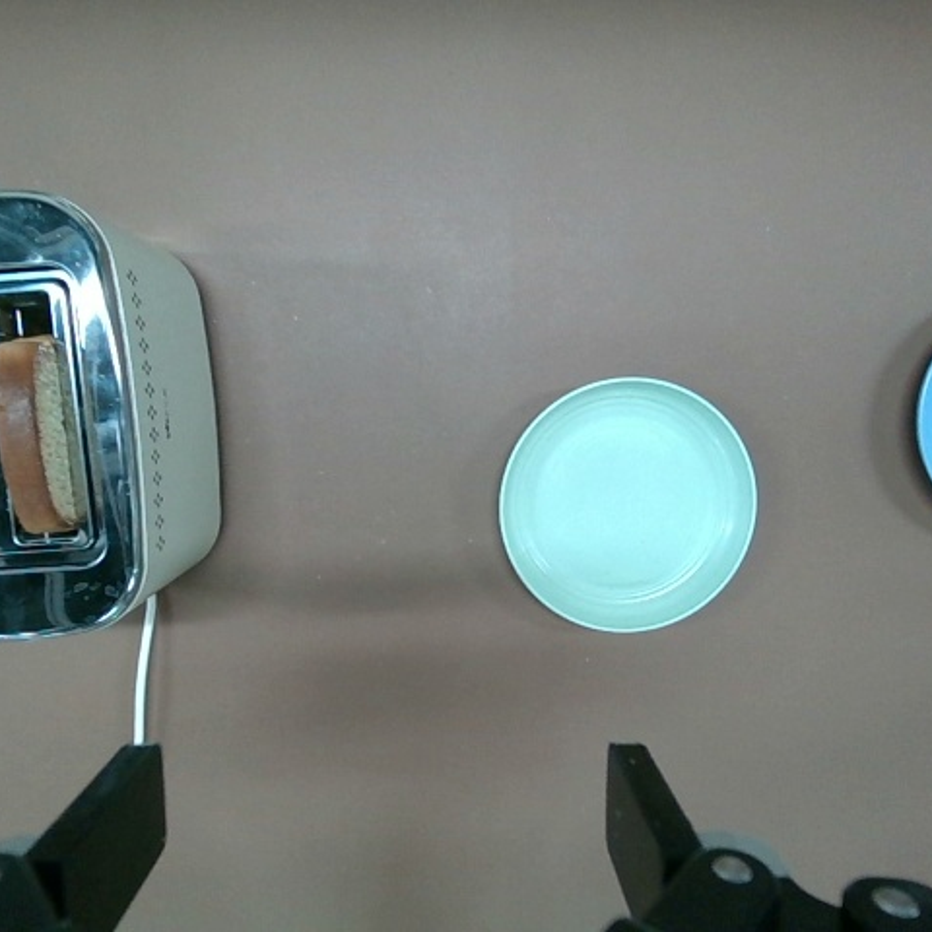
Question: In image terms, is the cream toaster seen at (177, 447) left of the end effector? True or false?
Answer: True.

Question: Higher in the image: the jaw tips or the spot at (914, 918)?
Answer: The jaw tips.

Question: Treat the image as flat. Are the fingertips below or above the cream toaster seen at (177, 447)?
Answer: Below.

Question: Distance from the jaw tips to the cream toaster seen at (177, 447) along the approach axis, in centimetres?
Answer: 33.2

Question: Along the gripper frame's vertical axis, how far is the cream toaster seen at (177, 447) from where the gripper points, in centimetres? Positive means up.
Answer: 5.1

